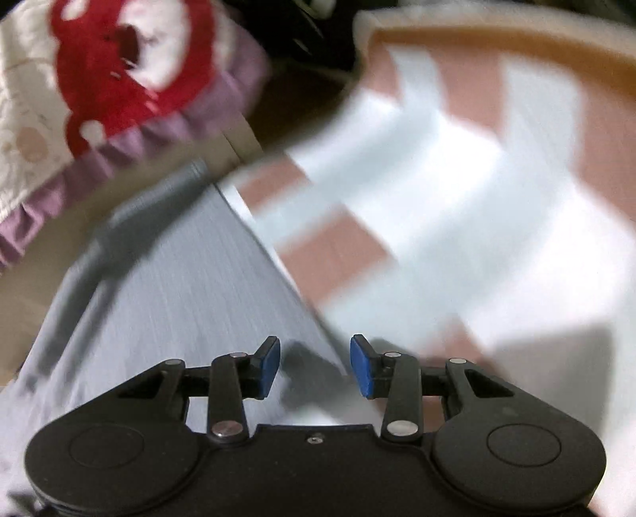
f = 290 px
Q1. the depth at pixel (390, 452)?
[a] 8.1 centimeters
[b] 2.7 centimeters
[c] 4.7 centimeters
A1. c

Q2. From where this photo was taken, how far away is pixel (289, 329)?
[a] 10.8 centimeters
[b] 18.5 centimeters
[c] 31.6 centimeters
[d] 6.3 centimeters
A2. b

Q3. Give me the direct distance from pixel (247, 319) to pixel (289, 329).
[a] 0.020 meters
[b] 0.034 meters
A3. b

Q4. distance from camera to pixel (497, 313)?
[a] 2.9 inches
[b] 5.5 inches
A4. b

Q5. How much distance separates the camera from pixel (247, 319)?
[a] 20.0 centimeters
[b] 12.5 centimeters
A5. a

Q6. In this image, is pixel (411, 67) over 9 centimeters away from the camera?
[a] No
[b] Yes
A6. b

